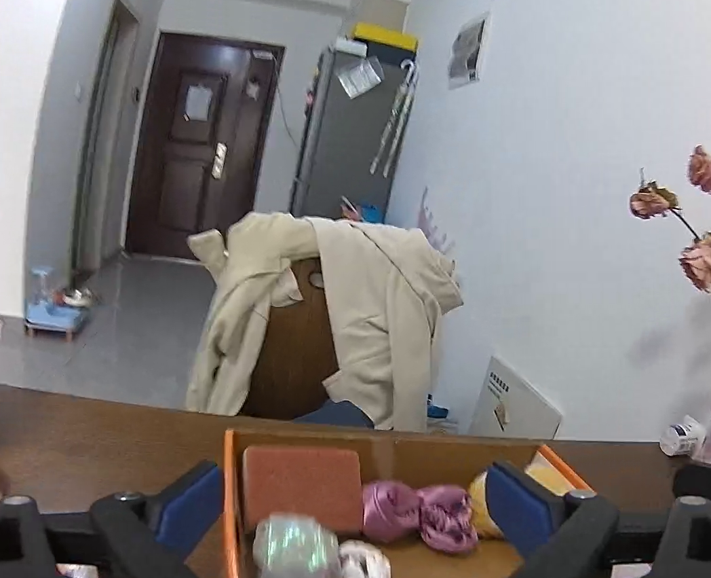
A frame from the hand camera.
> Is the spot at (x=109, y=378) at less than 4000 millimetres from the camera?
yes
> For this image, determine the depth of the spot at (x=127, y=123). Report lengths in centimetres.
approx. 389.7 centimetres
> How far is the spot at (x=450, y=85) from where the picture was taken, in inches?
approx. 90.8 inches
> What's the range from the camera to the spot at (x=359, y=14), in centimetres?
approx. 340.3 centimetres
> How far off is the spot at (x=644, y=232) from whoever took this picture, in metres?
approx. 1.007 metres
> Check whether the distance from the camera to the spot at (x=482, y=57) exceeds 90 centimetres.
yes
